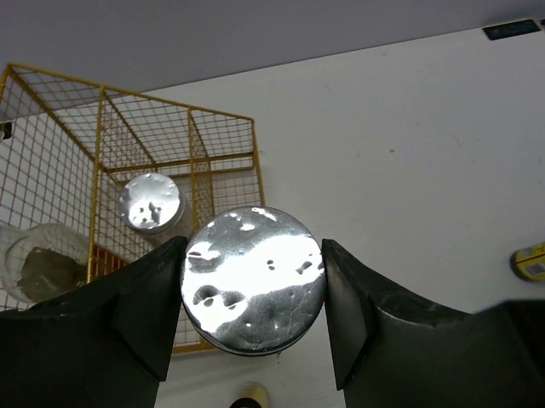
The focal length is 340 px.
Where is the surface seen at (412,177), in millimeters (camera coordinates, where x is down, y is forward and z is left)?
(-46, 514, -226)

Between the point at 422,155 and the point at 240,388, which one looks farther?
the point at 422,155

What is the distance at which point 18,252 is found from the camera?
0.219 metres

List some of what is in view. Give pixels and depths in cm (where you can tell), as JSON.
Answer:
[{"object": "silver-lidded jar", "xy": [254, 274], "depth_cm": 12.2}, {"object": "gold wire rack", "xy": [255, 161]}]

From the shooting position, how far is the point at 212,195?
0.495m

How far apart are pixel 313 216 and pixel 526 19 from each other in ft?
1.957

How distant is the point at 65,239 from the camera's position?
0.836 feet

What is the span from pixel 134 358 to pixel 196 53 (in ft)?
1.754

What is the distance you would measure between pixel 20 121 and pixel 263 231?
61.3cm

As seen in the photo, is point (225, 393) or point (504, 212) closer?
point (225, 393)

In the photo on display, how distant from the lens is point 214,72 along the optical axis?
1.895 feet

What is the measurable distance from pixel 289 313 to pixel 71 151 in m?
0.534

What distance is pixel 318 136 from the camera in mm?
542

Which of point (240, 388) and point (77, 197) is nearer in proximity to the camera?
point (240, 388)

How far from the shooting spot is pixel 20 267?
226 millimetres

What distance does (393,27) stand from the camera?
1.918ft

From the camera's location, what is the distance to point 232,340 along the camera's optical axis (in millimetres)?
113

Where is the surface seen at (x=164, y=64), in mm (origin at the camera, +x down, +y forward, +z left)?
(-231, 536, 163)
